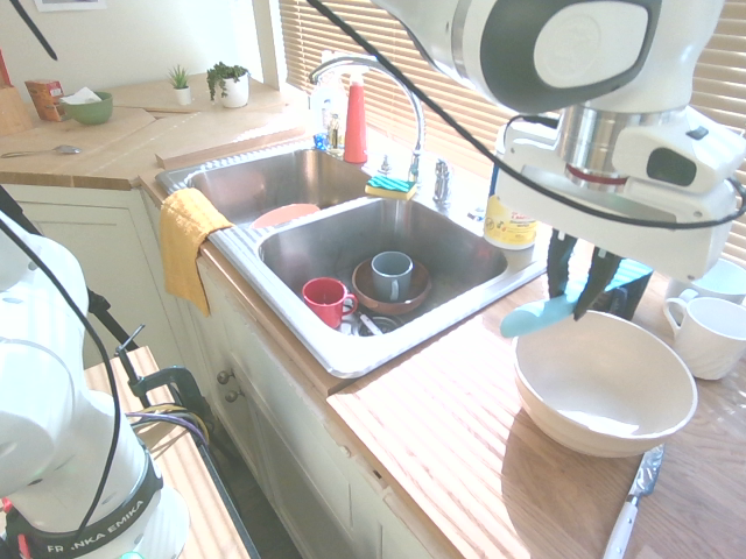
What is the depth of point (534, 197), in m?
0.433
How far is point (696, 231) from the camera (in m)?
0.331
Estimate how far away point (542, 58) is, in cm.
26.1
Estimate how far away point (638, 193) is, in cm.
35.7
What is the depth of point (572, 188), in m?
0.397
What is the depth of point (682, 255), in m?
0.349
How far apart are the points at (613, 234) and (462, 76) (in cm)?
18.8
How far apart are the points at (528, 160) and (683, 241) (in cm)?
14.5
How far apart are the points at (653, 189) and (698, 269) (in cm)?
7.2
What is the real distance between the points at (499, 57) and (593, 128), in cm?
11.1
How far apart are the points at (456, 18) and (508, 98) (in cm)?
6.4
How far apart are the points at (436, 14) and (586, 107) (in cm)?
12.7
